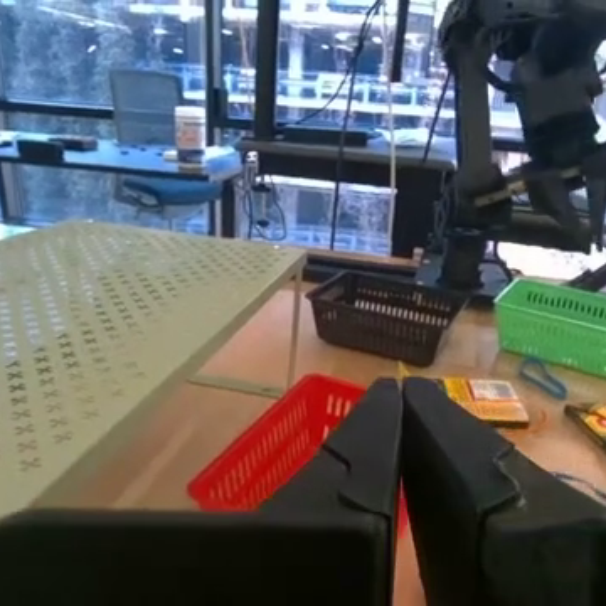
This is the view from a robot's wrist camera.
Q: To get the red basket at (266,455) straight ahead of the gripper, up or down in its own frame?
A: Down
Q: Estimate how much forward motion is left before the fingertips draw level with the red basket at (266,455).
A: 20.6 cm
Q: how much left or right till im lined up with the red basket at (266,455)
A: Left 6.2 cm
